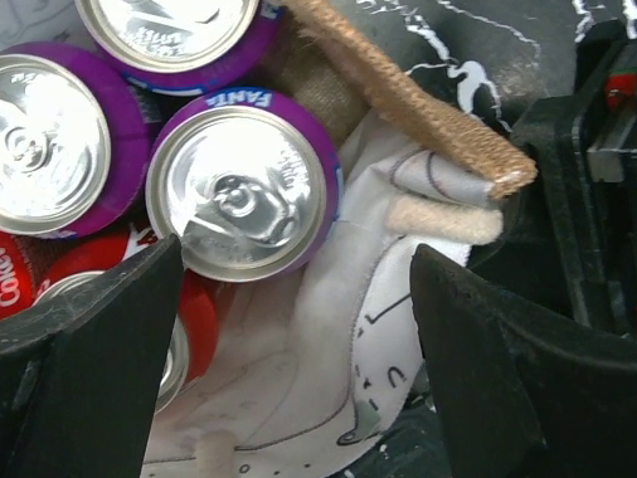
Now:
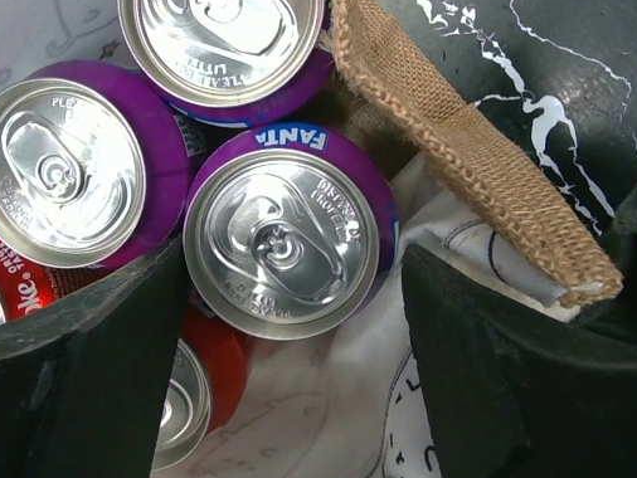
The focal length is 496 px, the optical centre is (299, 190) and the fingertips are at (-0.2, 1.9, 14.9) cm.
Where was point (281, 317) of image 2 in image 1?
[242, 262]
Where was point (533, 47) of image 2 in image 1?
[451, 18]
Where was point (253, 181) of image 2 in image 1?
[207, 139]
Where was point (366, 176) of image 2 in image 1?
[310, 127]
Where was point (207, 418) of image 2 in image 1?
[185, 368]
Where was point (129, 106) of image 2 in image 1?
[88, 78]
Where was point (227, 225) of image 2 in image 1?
[186, 180]
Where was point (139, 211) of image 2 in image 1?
[104, 175]
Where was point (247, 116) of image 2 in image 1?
[198, 82]
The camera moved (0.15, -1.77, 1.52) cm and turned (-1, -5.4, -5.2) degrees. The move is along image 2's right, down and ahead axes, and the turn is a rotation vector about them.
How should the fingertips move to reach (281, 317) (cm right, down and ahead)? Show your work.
Match in image 1: (242, 262)
Lens distortion: small
Without the rotation = (242, 262) rotated by (1, 5.4, 5.2) degrees = (283, 249)
Shift in y = 249 − 317 = -68 px
Pixels from centre = 249 − 190 = 59 px
Depth = (focal length × move down − pixels from centre × move ahead) ÷ shift = (496 × (-1.77) − 59 × 1.52) ÷ (-68) = (-877.92 − 89.68) ÷ (-68) = -967.6 ÷ (-68) = 14.2 cm
Right of the camera = (x − centre x) × depth ÷ focal length = (281 − 299) × 14.2 ÷ 496 = -0.5 cm
Down from the camera = (y − centre y) × depth ÷ focal length = (317 − 190) × 14.2 ÷ 496 = 3.6 cm
Offset = (right, down, depth) − fingertips = (-0.5, 3.6, 14.2) − (-0.2, 1.9, 14.9) = (-0.3, 1.7, -0.7) cm
Between the fingers? yes
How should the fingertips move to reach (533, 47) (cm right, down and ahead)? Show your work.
Match in image 1: (451, 18)
Lens distortion: small
Without the rotation = (451, 18) rotated by (1, 5.4, 5.2) degrees = (521, 19)
Shift in y = 19 − 47 = -28 px
Pixels from centre = 19 − 190 = -171 px
Depth = (focal length × move down − pixels from centre × move ahead) ÷ shift = (496 × (-1.77) − (-171) × 1.52) ÷ (-28) = (-877.92 − (-259.92)) ÷ (-28) = -618 ÷ (-28) = 22.1 cm
Right of the camera = (x − centre x) × depth ÷ focal length = (533 − 299) × 22.1 ÷ 496 = 10.4 cm
Down from the camera = (y − centre y) × depth ÷ focal length = (47 − 190) × 22.1 ÷ 496 = -6.4 cm
Offset = (right, down, depth) − fingertips = (10.4, -6.4, 22.1) − (-0.2, 1.9, 14.9) = (10.6, -8.3, 7.2) cm
Between the fingers? no
